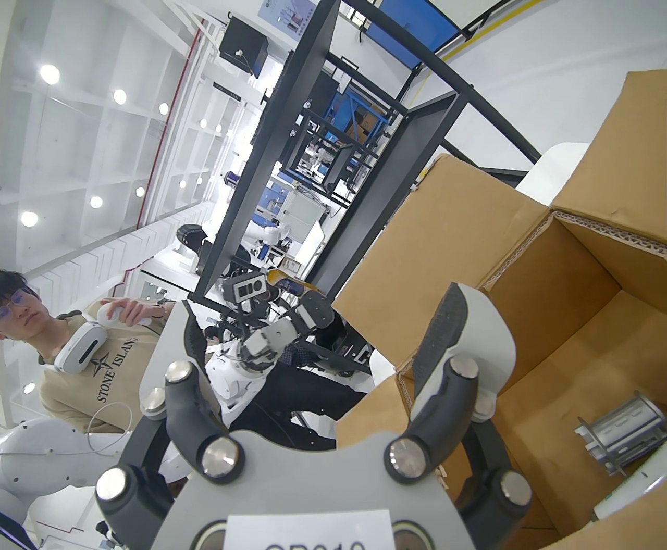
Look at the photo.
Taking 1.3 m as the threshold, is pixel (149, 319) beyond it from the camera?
nope
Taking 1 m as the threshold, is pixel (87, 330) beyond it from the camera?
nope
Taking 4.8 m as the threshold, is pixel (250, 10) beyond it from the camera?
nope
